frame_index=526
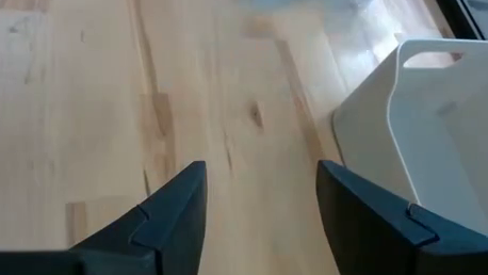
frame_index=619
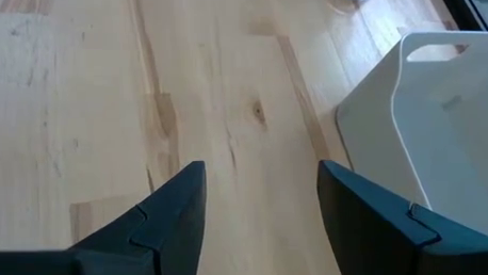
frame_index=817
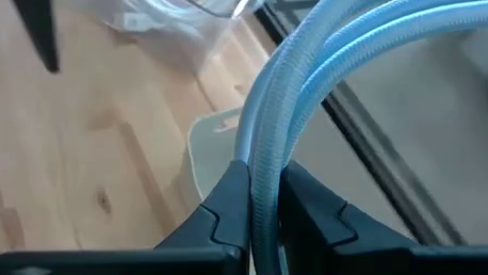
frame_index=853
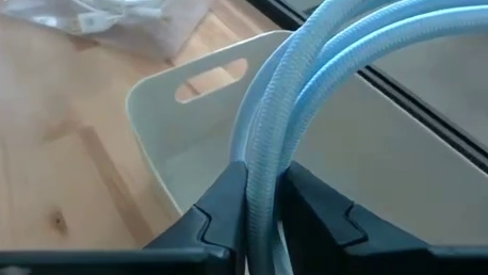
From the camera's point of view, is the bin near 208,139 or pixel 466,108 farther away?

pixel 466,108

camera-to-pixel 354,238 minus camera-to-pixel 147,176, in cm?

-18.9cm

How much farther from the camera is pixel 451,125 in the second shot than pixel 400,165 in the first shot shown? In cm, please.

10.1cm

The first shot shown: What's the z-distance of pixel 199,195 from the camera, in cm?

8.8cm

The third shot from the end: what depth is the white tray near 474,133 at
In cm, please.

29.8cm

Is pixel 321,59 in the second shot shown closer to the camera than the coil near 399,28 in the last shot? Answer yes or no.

no

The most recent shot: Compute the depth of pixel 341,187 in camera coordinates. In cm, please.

26.0cm

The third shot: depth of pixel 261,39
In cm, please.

47.0cm

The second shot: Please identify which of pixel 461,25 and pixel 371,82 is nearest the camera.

pixel 371,82

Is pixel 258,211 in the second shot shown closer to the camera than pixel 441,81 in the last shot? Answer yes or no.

yes

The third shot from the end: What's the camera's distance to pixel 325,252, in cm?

22.9cm

